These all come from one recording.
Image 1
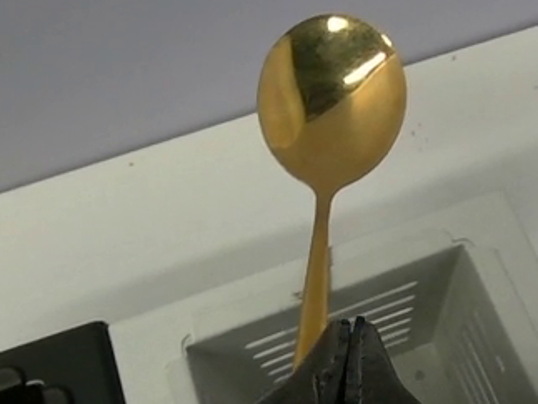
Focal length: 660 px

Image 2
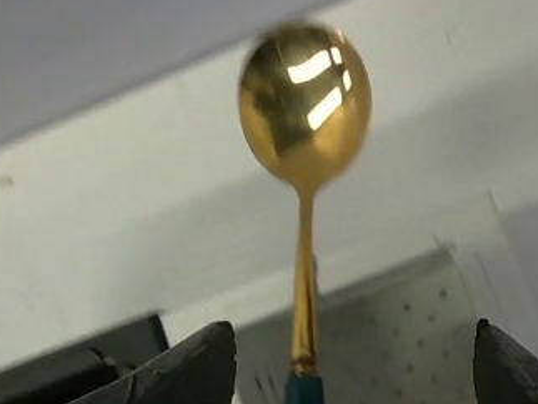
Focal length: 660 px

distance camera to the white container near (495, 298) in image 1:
15.3 cm
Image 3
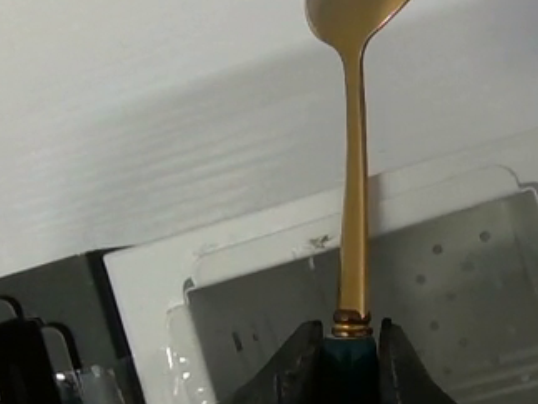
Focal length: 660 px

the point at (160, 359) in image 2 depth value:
12.1 cm
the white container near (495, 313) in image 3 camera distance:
12.6 cm
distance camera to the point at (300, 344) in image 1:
15.7 cm
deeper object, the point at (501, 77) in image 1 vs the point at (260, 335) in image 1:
the point at (501, 77) in image 1
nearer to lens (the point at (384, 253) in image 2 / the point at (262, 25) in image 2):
the point at (384, 253) in image 2
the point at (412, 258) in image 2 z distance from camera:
19.1 cm
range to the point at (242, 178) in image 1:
32.4 cm
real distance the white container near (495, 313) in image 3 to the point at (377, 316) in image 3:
2.4 cm
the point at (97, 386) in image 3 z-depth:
14.4 cm
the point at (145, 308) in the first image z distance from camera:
30.1 cm
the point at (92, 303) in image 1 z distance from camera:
30.5 cm
